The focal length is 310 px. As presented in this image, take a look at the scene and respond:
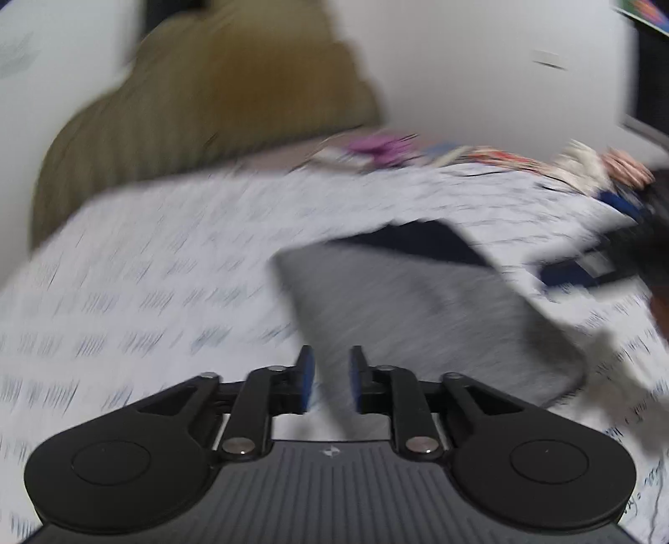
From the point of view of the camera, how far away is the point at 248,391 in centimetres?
8.4

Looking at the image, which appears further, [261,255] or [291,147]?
[291,147]

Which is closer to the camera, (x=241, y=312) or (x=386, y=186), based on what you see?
(x=241, y=312)

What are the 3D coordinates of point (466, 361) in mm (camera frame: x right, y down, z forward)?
(97, 60, 206)

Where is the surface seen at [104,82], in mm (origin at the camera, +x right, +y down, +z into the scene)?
(-615, -533, 543)

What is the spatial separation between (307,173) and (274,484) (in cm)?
63.7

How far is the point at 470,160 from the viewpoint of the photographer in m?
0.992

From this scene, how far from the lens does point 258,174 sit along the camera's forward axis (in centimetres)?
60.9

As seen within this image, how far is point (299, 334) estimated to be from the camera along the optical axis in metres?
0.252

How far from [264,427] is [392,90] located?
224.8 centimetres

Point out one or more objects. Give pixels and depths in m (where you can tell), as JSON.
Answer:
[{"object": "grey knit garment", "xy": [418, 314]}, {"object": "white bed sheet", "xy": [146, 272], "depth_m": 0.320}, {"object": "olive padded headboard", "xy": [209, 92], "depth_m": 0.809}]

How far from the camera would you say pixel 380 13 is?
1.523 meters

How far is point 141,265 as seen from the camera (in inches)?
13.16

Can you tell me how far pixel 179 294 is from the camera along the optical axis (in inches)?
11.43

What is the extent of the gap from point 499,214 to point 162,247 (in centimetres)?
54.7

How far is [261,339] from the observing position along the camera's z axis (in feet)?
0.804

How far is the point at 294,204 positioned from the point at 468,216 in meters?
0.290

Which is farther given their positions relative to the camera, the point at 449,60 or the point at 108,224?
the point at 449,60
